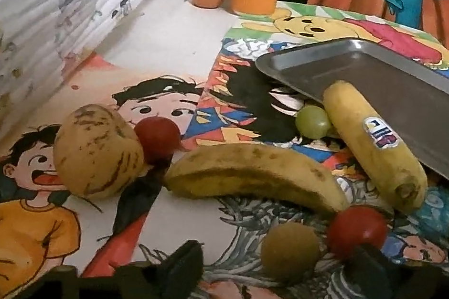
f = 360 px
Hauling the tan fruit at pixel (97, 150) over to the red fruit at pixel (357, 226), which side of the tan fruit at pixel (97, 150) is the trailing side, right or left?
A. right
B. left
B.

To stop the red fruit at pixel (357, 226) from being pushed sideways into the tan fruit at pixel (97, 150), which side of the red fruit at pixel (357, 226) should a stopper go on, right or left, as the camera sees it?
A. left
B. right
A.

